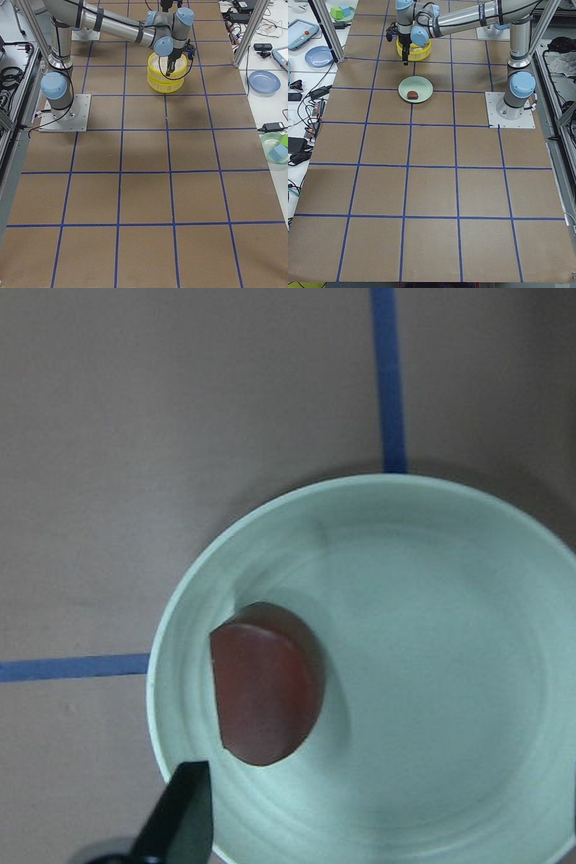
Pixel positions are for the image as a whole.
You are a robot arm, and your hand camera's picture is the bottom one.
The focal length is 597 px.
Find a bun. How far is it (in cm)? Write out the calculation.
Position in the image: (264, 687)
Edge pixels: (262, 602), (276, 762)
Span in the image = sqrt((276 - 262)^2 + (762 - 602)^2) = 161 px
True span ≈ 6.2 cm
Depth = focal length * true span / span in the image = 597 * 6.2 / 161 = 23.0 cm
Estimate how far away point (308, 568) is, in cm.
25.3
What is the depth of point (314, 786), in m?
0.275
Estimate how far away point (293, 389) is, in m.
0.241
